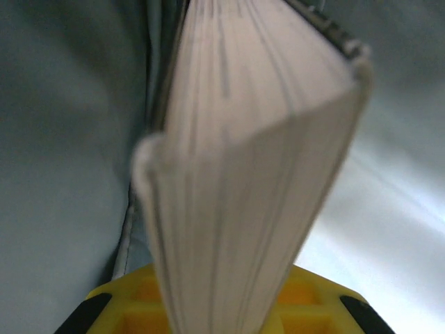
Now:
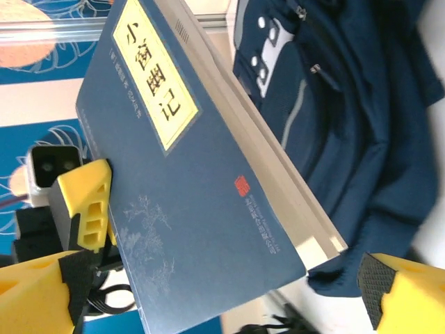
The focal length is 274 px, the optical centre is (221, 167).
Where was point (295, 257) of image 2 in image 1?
moved
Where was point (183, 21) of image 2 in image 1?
moved
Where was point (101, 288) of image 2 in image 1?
out of view
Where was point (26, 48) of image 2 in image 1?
out of view
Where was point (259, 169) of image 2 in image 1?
moved
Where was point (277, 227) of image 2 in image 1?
moved
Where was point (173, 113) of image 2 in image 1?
out of view
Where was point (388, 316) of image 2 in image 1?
on the gripper
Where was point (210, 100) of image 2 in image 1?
moved
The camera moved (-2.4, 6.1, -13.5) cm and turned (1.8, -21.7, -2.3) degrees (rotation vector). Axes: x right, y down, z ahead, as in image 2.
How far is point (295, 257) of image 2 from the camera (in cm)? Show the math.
In image 1: it moved, so can't triangulate
Estimated depth ≈ 9.5 cm
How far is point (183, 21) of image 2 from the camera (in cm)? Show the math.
In image 1: it moved, so can't triangulate
Estimated depth ≈ 13.6 cm
